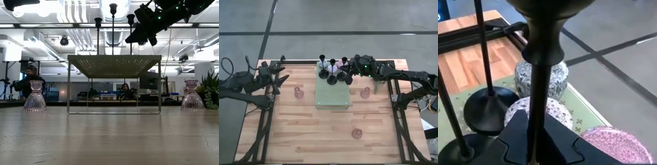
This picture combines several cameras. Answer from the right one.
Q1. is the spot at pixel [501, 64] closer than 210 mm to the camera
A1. no

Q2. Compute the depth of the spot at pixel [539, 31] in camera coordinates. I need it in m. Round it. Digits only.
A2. 0.07

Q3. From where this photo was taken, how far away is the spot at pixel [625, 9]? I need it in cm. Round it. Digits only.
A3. 278

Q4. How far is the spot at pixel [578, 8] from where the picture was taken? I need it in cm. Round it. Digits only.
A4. 7

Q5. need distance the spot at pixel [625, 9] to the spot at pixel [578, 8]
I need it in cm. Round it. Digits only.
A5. 298

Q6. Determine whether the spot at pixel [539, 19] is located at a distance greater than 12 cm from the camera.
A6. no

